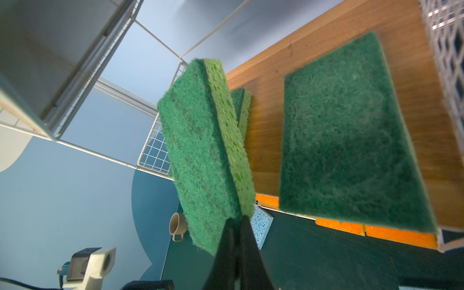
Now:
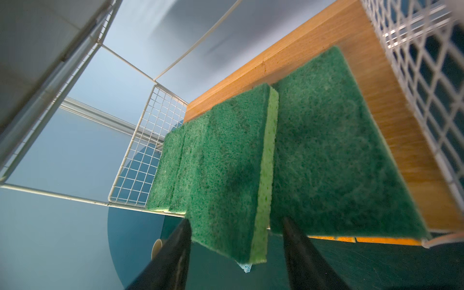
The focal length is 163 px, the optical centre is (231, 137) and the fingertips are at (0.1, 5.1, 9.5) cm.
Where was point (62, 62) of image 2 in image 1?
[104, 37]
